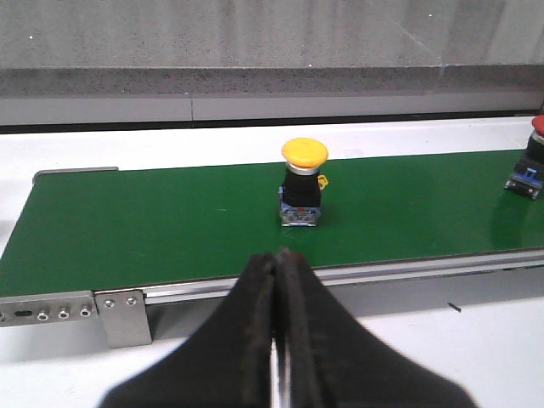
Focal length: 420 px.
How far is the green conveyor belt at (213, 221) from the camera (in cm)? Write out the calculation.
Real size ≈ 47.1 cm
Edges: (11, 236), (526, 198)
Size in the image = √((526 − 11)² + (236 − 198)²) = 516 px
Distance = focal length × real size ÷ size in the image = 420 × 47.1 ÷ 516 = 38.3 cm
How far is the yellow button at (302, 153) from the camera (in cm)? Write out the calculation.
Real size ≈ 3.7 cm
Edges: (282, 153), (327, 153)
Size in the image = 327 − 282 = 45 px
Distance = focal length × real size ÷ size in the image = 420 × 3.7 ÷ 45 = 34.5 cm
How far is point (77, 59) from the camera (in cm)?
55.4
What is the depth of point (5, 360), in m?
0.33
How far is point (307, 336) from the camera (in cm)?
7.4
